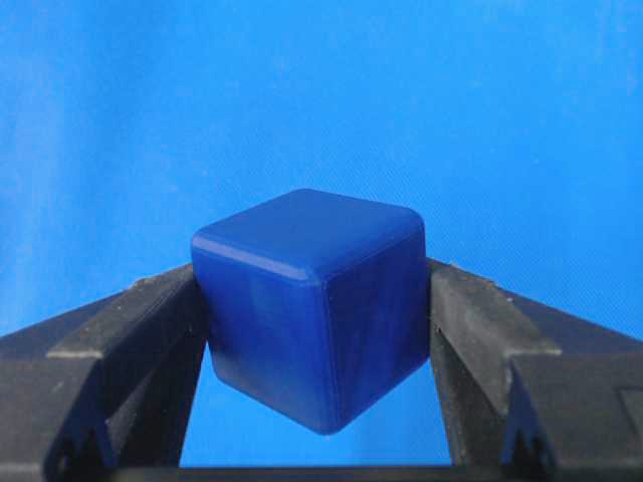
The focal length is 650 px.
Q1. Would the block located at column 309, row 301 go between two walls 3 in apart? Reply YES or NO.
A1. YES

